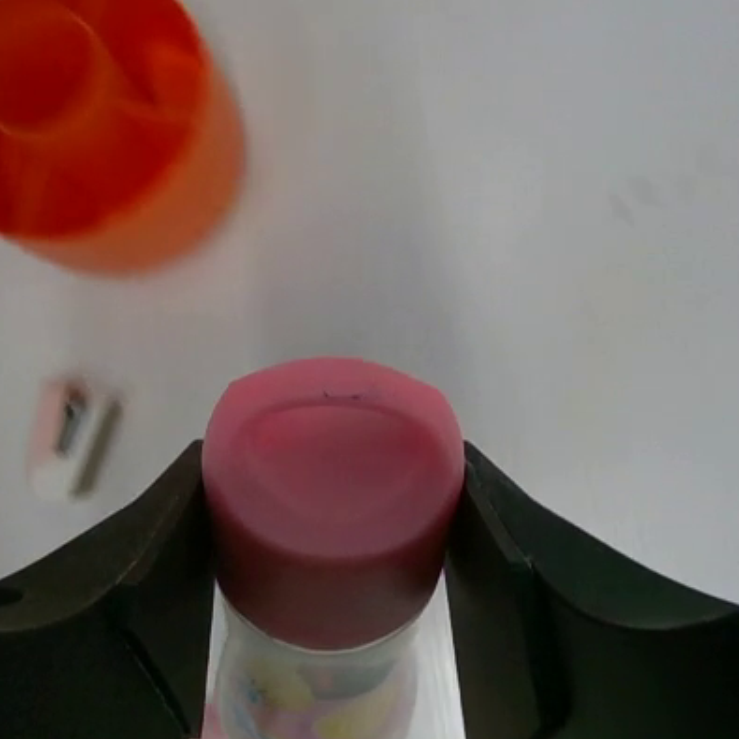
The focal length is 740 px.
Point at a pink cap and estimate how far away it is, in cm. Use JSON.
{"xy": [335, 461], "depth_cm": 11.4}
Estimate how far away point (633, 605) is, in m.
0.068
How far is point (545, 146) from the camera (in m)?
0.427
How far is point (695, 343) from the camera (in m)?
0.400
